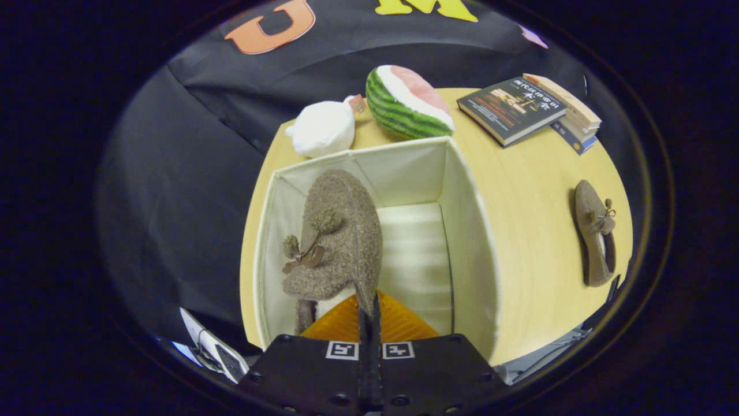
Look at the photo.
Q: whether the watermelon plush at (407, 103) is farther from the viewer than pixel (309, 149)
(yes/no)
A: No
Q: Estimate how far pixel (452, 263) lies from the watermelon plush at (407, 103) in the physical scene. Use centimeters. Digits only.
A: 29.9
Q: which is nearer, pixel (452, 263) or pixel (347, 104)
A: pixel (452, 263)
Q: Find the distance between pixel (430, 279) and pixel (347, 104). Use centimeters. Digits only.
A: 42.2
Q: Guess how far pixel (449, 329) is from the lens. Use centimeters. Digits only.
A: 19.8
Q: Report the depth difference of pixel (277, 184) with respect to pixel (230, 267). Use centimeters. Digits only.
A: -42.3
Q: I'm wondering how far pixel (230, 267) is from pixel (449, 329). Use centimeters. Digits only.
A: 87.7
